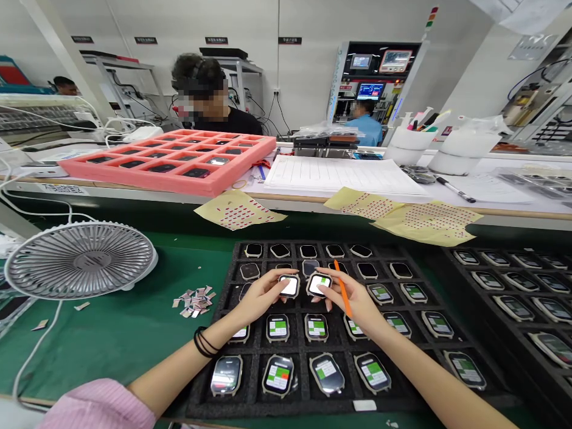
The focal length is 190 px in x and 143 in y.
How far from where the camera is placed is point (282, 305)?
1.194 feet

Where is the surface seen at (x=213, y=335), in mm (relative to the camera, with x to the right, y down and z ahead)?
(-104, 228, 275)

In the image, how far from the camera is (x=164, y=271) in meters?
0.459

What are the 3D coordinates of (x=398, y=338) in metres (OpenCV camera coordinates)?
(0.154, 0.224, 0.266)

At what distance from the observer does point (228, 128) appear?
1.051 meters

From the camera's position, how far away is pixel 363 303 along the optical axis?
0.933 feet

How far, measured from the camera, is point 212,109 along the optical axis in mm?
928

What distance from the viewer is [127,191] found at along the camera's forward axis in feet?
1.234

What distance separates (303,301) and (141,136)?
714 millimetres

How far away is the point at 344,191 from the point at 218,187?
0.689ft

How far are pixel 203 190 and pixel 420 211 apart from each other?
0.375 m

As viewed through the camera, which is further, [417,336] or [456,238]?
[456,238]

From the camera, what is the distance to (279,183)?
0.364 m

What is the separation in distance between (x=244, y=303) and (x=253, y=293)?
0.022m

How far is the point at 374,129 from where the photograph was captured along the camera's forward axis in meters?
1.989

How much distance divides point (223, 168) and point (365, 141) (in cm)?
192.9

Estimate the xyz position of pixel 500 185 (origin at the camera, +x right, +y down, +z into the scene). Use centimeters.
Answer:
(43.5, -7.7, 39.4)

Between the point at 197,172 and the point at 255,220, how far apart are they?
16.3 cm

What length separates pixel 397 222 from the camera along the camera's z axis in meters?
0.372
